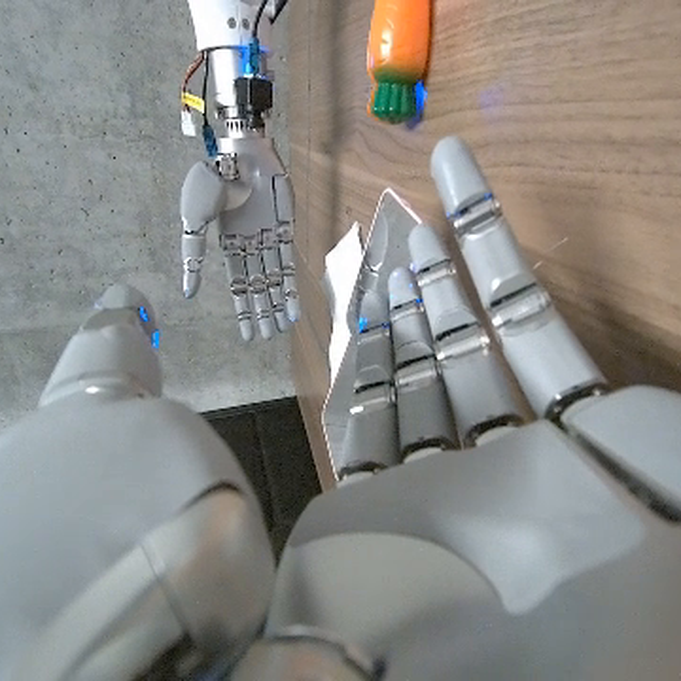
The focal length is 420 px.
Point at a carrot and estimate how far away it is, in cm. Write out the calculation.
Pixel: (400, 38)
Endpoints: (367, 62), (428, 62)
Size in the image = 428 - 367 = 61 px
Real size ~ 3.9 cm
Depth = focal length * real size / size in the image = 420 * 3.9 / 61 = 26.9 cm
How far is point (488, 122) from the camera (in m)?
0.222
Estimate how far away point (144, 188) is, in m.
0.827
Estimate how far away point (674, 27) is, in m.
0.131
